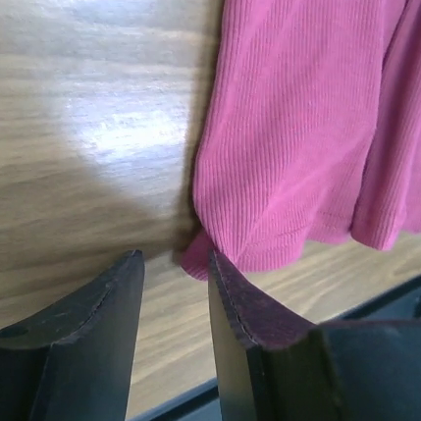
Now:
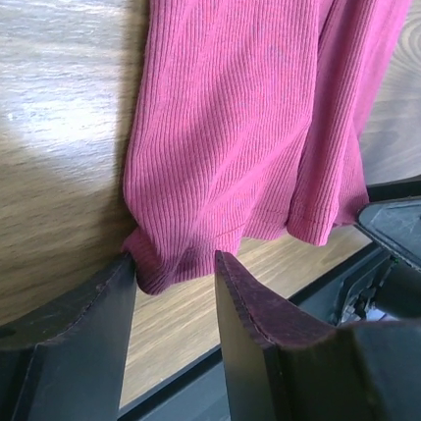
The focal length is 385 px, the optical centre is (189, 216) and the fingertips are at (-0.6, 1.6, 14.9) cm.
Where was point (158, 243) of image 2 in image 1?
[219, 243]
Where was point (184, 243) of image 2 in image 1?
[244, 243]
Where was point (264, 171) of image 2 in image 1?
[326, 176]
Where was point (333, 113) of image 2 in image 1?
[401, 120]
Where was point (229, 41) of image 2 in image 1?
[293, 56]
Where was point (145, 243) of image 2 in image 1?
[208, 242]
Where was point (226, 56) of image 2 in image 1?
[290, 70]
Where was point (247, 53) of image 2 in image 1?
[312, 66]
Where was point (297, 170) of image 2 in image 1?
[362, 176]
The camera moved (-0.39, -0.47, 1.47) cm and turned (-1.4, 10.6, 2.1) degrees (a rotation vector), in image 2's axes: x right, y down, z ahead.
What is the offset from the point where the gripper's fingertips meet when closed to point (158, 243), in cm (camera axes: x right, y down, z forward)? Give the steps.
In image 1: (219, 243)
Lens distortion: too large to triangulate
Estimated depth ≈ 13.8 cm
Right of the camera = (x - centre x) × depth / focal length = (158 - 189) × 13.8 / 385 = -1.1 cm
Down from the camera = (y - centre y) × depth / focal length = (243 - 216) × 13.8 / 385 = 1.0 cm
Offset = (right, down, depth) - fingertips = (-1.1, 1.0, 13.8) - (-0.6, 1.6, 14.9) = (-0.5, -0.6, -1.1) cm
Would closing now pinch that exact spot? maybe
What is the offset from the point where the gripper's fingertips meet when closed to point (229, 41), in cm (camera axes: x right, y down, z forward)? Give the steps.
In image 1: (293, 56)
Lens distortion: small
Corrected for the turn = (293, 56) rotated by (1.4, -10.6, -2.1) degrees = (214, 48)
Shift in x = 214 - 229 = -15 px
Pixels from centre = 214 - 189 = 25 px
Depth = (focal length × move right - pixels from centre × move ahead) / shift = (385 × (-0.39) - 25 × 1.47) / (-15) = (-150.15 - 36.75) / (-15) = -186.9 / (-15) = 12.5 cm
Right of the camera = (x - centre x) × depth / focal length = (229 - 189) × 12.5 / 385 = 1.3 cm
Down from the camera = (y - centre y) × depth / focal length = (41 - 216) × 12.5 / 385 = -5.7 cm
Offset = (right, down, depth) - fingertips = (1.3, -5.7, 12.5) - (-0.6, 1.6, 14.9) = (1.9, -7.3, -2.4) cm
Would closing now pinch that exact spot? no
